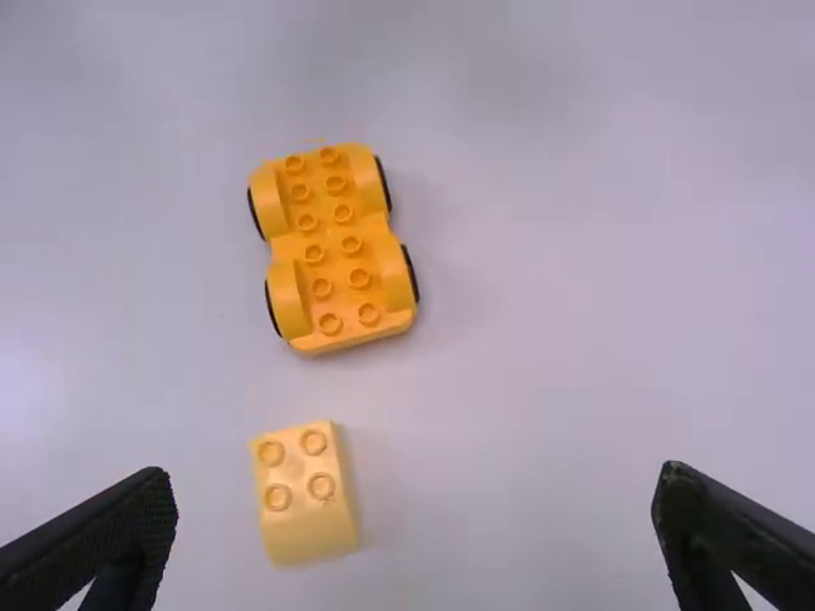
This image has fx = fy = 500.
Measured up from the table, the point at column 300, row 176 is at 0.9 inches.
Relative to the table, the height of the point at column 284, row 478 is 0.8 inches.
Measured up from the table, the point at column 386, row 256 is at 1.3 inches.
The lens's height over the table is 8.2 inches.
